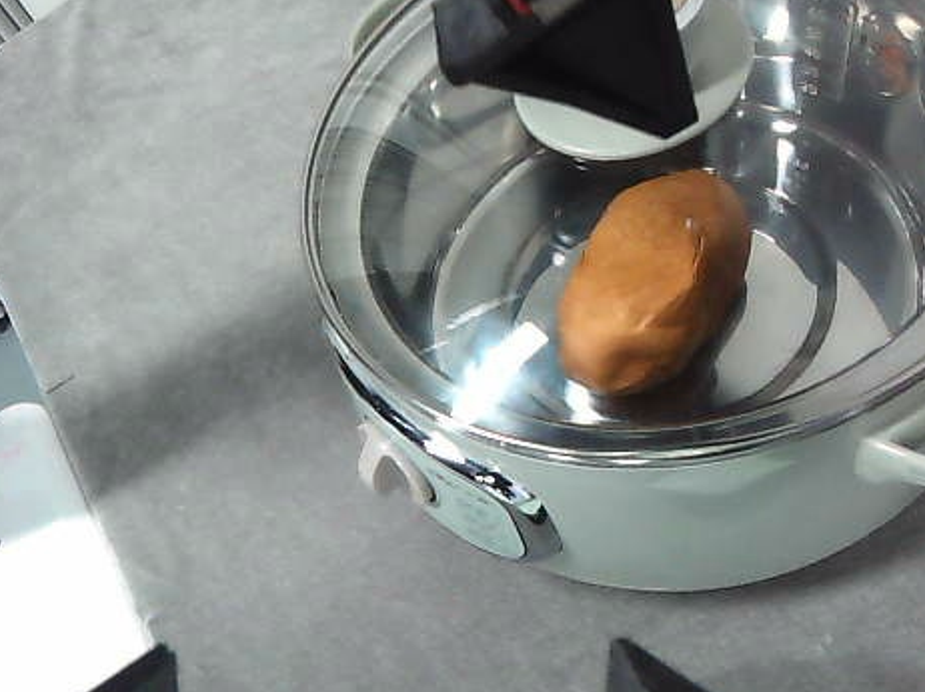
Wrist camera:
> Would the potato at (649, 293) be on the right or left hand side of a person looking over the camera's shoulder?
right
> If this image were displayed normally, would the potato show up on the left or right half?
right
